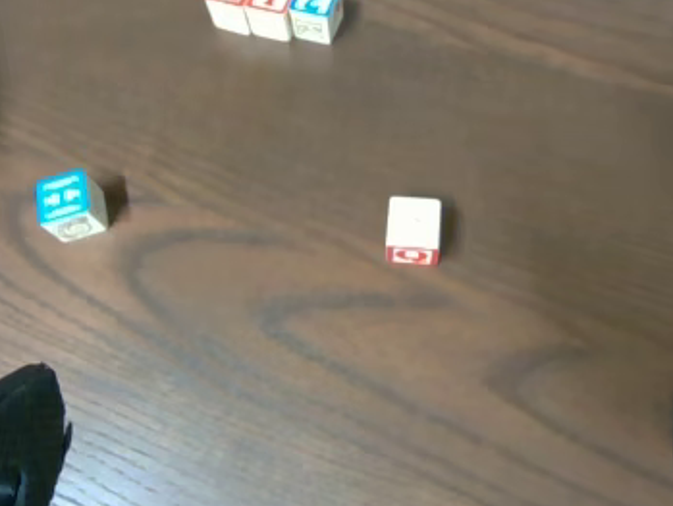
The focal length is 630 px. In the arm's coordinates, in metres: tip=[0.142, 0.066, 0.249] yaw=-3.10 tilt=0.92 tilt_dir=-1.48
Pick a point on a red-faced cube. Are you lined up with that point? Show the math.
Red-faced cube: at (413, 221)
Spot straight below the gripper: (393, 483)
Offset right in the picture: about 0.015 m
Offset up in the picture: about 0.135 m
Picture right, in the arm's axes = (cos(yaw), sin(yaw)) = (cos(-3.10), sin(-3.10)) = (-0.999, -0.042)
Picture up, in the arm's axes = (-sin(yaw), cos(yaw)) = (0.042, -0.999)
Move = offset right * picture right + offset up * picture up = 0.015 * (-0.999, -0.042) + 0.135 * (0.042, -0.999) = (-0.009, -0.135) m
Target = tip + move = (0.142, 0.066) + (-0.009, -0.135) = (0.133, -0.069) m
Length of the move = sqrt((-0.009)^2 + (-0.135)^2) = 0.135 m
Lined up (within 0.02 m)? 0.135 >= 0.02, so no
